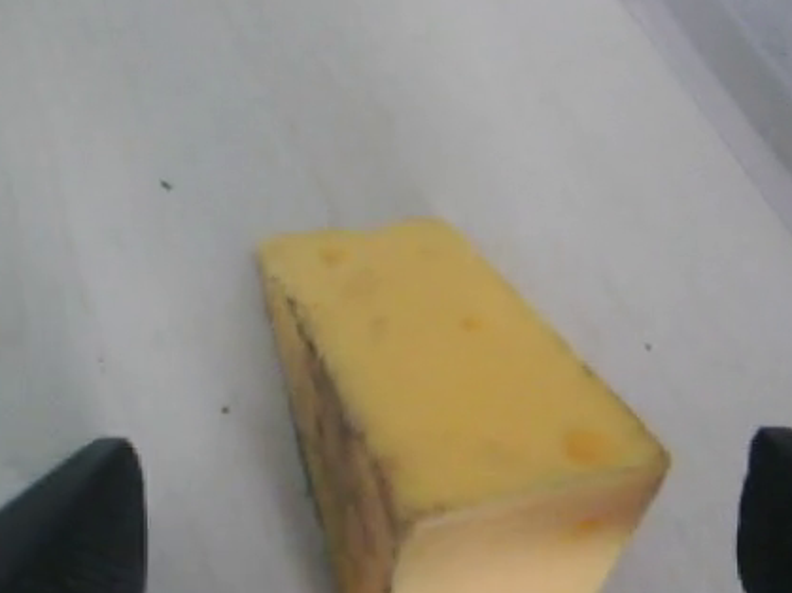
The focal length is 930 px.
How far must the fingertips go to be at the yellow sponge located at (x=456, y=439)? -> about 1.4 cm
